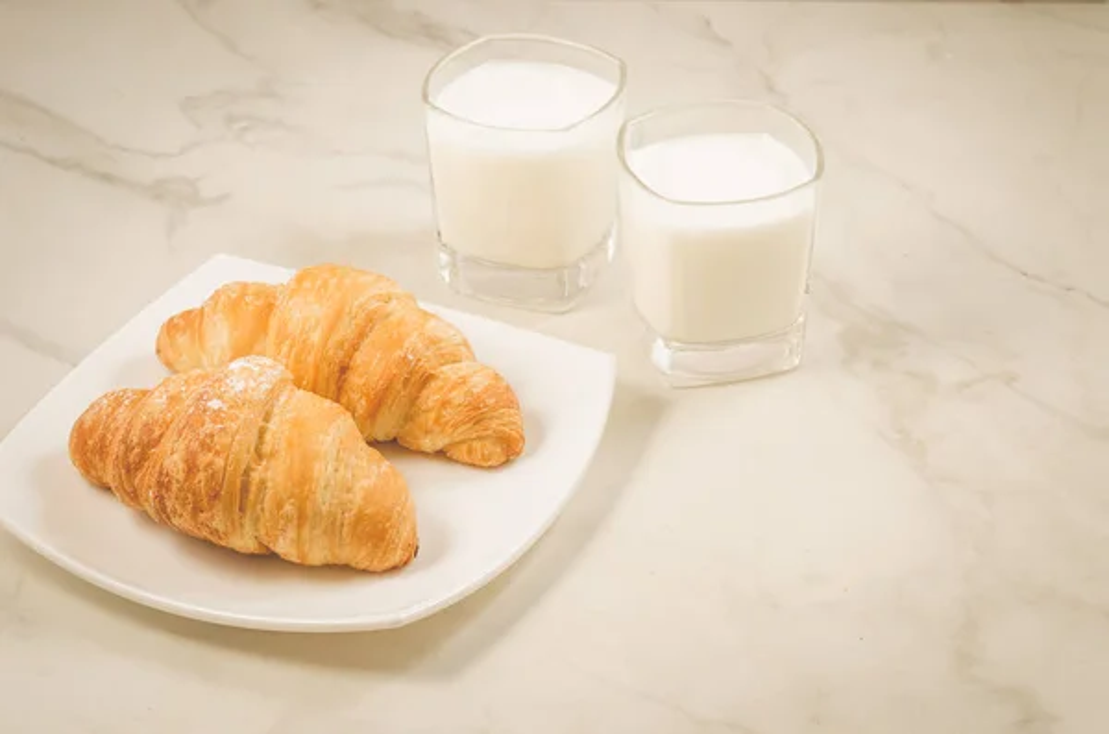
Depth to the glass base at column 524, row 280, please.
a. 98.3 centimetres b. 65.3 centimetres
a.
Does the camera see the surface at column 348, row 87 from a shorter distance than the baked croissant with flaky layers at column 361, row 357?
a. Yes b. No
b.
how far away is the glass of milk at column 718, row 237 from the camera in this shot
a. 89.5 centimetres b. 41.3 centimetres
a.
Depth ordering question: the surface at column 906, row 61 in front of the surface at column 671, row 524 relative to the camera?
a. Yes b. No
b.
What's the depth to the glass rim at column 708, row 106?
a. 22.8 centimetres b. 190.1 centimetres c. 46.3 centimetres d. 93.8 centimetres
d.
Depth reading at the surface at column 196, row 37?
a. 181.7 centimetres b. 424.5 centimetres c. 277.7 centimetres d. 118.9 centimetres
d.
